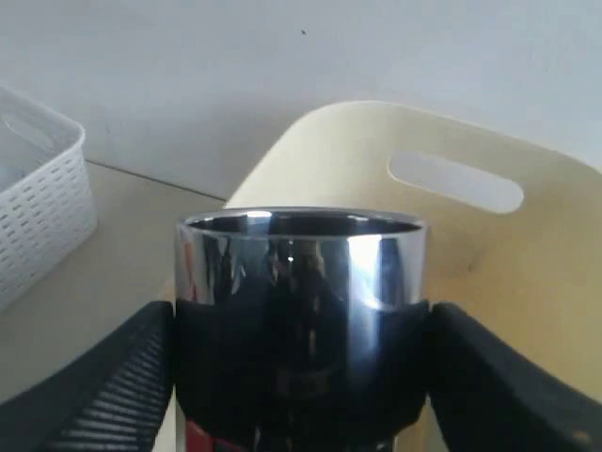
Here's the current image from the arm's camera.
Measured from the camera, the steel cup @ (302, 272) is 8.6 centimeters away.
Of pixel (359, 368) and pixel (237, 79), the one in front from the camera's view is pixel (359, 368).
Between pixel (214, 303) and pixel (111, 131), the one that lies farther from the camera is pixel (111, 131).
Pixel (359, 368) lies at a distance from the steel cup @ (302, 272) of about 2.3 centimeters.
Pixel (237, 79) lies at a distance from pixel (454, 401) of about 24.4 centimeters.
